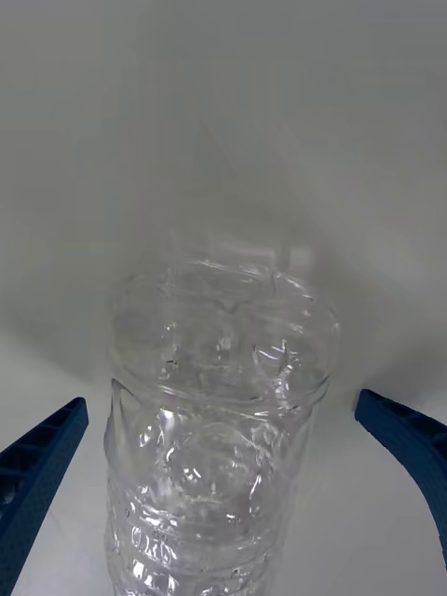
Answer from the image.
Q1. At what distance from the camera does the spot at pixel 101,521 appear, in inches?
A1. It's roughly 7.1 in from the lens.

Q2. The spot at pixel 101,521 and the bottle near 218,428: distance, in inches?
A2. About 3.6 in, straight-line.

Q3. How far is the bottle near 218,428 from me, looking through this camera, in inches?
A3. Depth: 5.5 in.

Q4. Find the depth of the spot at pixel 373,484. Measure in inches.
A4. About 5.6 in from the camera.

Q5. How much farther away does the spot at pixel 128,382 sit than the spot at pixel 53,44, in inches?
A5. 1.2 in more distance.

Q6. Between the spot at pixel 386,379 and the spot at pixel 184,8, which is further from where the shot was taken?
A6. It would be the spot at pixel 386,379.

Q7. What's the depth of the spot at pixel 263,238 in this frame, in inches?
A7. It's 4.8 in away.

